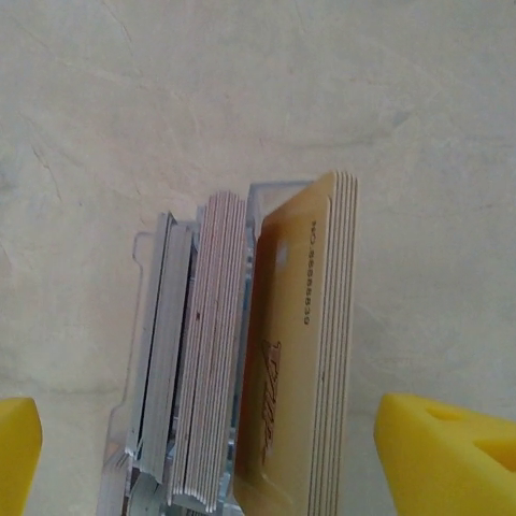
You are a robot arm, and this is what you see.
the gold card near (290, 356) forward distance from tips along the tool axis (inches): 0.7
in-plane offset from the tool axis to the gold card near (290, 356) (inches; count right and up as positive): 0.9, 0.1
